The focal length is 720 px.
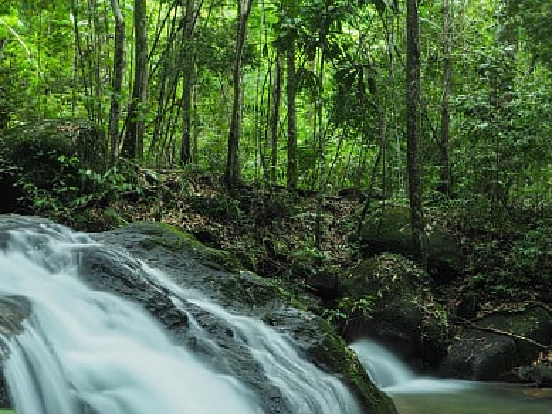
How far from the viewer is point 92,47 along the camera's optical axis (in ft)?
58.9

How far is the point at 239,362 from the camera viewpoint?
6915mm

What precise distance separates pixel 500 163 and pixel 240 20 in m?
5.68

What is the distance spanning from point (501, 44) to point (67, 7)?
9.64 meters

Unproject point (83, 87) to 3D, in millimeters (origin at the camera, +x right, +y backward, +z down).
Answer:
(-4212, -16426, -2616)

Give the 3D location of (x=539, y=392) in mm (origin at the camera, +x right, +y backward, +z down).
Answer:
(4033, -10652, 2827)

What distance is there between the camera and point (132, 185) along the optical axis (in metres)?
12.3

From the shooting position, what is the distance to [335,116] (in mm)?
15247

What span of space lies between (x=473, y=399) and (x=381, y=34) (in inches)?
381

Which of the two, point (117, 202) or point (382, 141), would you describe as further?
point (382, 141)

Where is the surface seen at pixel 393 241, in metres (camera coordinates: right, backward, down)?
(2.23, -13.53, 0.66)

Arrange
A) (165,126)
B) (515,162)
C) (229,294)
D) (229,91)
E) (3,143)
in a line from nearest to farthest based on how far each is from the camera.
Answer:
1. (229,294)
2. (3,143)
3. (515,162)
4. (165,126)
5. (229,91)

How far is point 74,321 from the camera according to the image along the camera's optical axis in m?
6.69

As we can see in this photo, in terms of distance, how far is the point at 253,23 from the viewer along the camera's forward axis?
17.2 metres

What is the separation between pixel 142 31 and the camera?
13.8 metres

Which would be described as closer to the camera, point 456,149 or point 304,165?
point 456,149

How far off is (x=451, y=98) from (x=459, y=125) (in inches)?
46.4

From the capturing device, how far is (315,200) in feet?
52.1

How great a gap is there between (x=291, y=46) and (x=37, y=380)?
1014 centimetres

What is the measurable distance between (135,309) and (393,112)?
30.8 feet

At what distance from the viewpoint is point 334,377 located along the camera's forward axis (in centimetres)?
753

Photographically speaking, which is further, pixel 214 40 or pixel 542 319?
pixel 214 40

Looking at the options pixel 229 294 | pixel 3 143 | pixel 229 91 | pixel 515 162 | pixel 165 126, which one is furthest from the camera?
pixel 229 91
